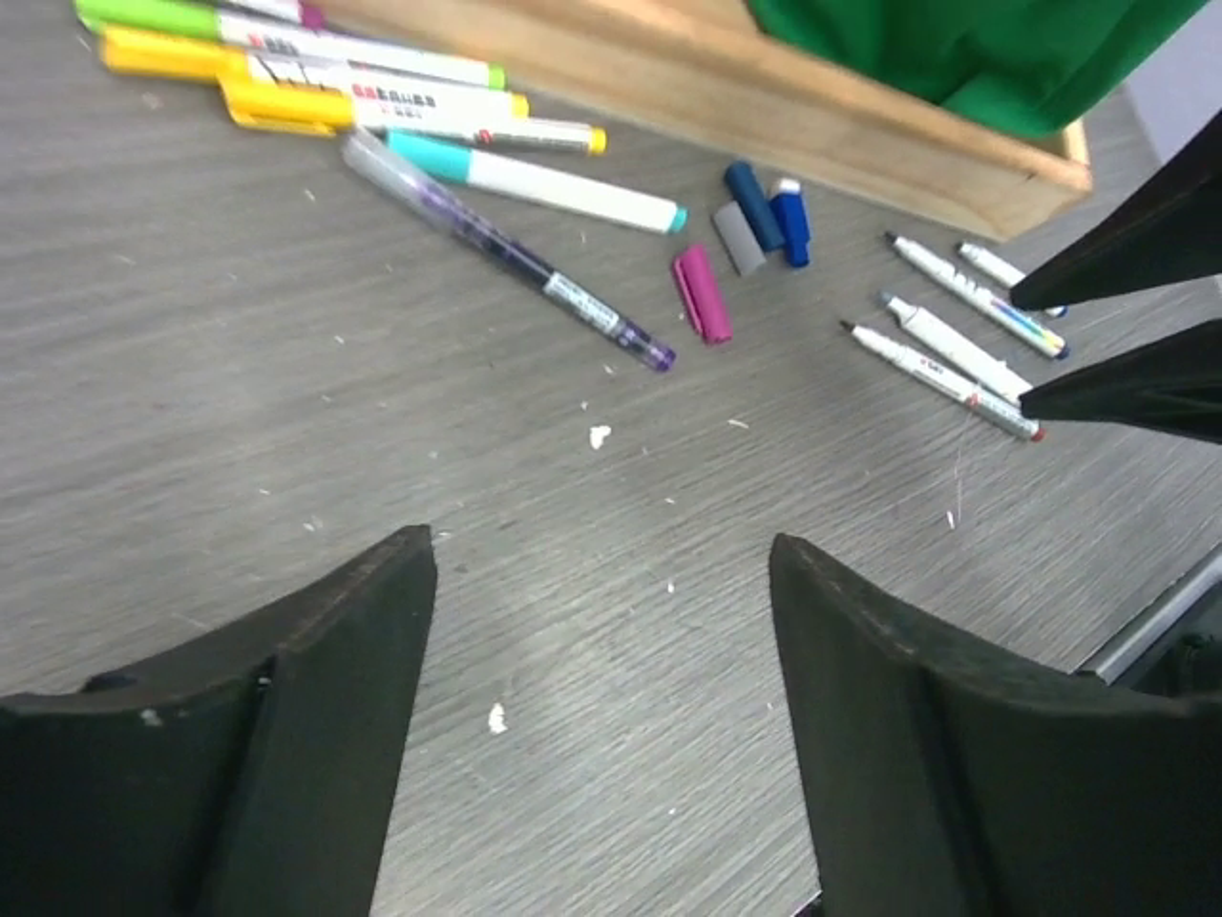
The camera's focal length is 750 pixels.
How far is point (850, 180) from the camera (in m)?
0.365
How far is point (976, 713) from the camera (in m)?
0.062
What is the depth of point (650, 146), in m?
0.327
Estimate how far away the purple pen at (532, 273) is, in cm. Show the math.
True size ≈ 14.1 cm
Edges: (346, 140), (666, 369)
Apparent size = √((666 - 346)² + (369 - 140)²) = 393 px
Depth = focal length × true size / apparent size = 750 × 14.1 / 393 = 26.9 cm
